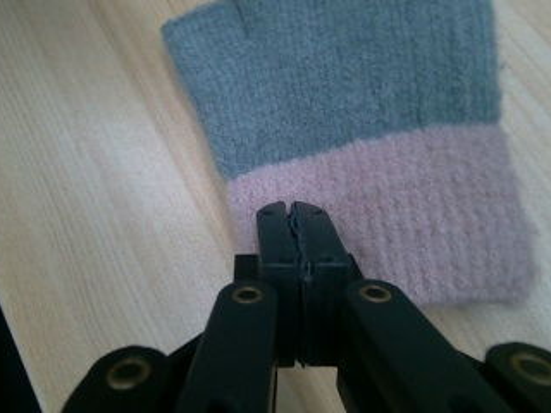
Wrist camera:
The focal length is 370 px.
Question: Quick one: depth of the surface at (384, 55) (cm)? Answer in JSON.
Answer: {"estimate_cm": 11.7}

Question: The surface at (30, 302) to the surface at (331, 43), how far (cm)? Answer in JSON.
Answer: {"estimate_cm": 13.6}

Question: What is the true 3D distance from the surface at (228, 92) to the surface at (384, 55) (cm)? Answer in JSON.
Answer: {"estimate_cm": 5.0}

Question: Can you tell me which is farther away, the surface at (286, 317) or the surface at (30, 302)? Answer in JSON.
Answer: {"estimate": "surface at (30, 302)"}

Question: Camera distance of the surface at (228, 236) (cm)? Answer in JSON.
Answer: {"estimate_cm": 12.5}

